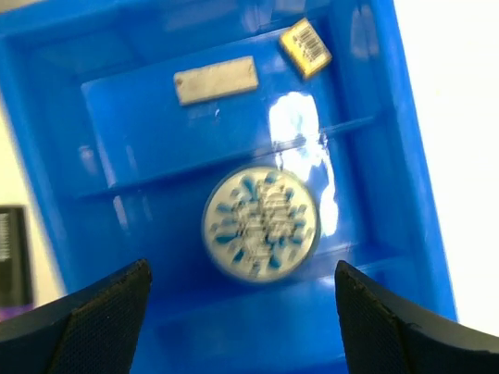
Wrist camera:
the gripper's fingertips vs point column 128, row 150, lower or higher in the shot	lower
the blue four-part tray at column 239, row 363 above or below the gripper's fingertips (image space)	below
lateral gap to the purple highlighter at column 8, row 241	left: 17.2 centimeters
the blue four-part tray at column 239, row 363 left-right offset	left: 0.7 centimeters
